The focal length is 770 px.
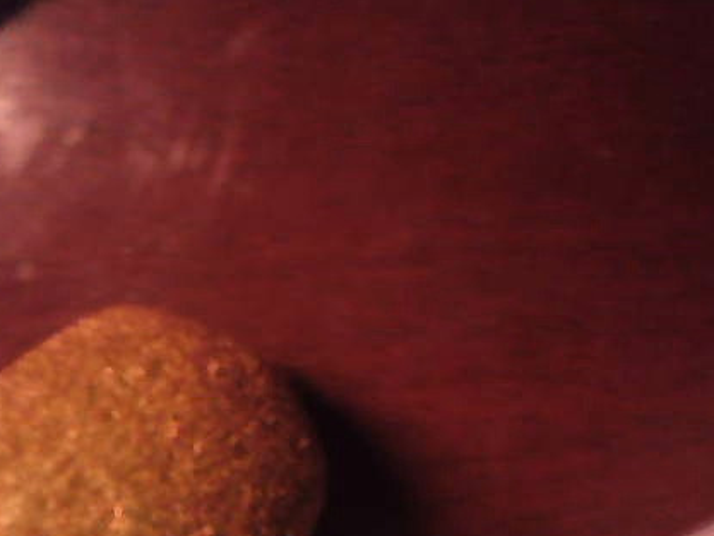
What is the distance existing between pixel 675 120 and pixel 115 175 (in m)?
0.125

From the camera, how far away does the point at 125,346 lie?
0.120m

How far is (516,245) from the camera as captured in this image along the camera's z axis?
0.171 meters

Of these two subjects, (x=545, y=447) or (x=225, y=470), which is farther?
(x=545, y=447)

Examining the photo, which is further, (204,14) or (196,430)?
(204,14)

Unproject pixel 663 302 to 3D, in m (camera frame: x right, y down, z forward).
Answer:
(0.069, 0.008, 0.173)

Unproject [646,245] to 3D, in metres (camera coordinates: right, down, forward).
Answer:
(0.066, -0.005, 0.174)

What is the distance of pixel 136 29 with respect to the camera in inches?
6.49

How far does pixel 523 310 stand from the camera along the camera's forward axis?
170 mm

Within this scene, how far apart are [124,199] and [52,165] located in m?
0.016

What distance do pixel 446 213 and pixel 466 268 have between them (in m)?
0.013

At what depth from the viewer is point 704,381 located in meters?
0.173

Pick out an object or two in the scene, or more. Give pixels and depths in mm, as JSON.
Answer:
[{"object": "dark table", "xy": [511, 190], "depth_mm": 172}, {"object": "kiwi", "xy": [105, 485], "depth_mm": 109}]

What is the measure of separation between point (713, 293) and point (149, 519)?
0.430 feet

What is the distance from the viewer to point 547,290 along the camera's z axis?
171 mm

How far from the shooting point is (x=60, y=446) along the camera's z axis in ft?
0.364

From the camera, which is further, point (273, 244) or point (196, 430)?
point (273, 244)

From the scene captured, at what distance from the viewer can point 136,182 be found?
0.535 ft
